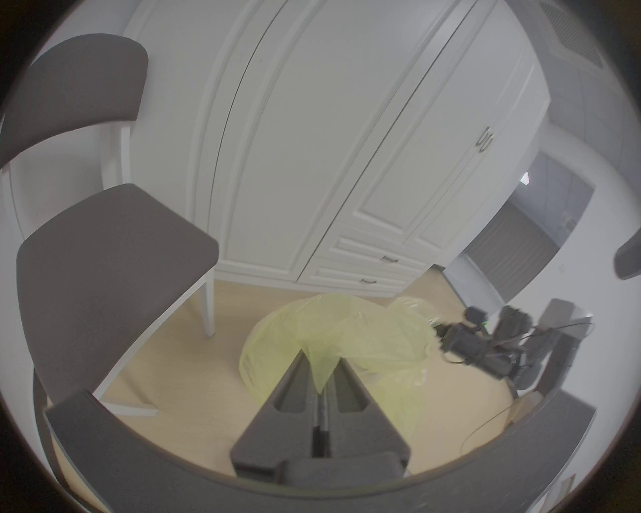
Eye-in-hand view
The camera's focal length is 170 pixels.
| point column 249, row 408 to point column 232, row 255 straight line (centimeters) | 54.2 |
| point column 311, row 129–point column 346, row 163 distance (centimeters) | 13.9 |
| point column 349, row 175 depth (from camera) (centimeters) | 48.9 |
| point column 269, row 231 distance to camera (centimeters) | 57.6 |
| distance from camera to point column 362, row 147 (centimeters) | 43.3 |
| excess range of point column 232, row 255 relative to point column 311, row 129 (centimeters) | 24.2 |
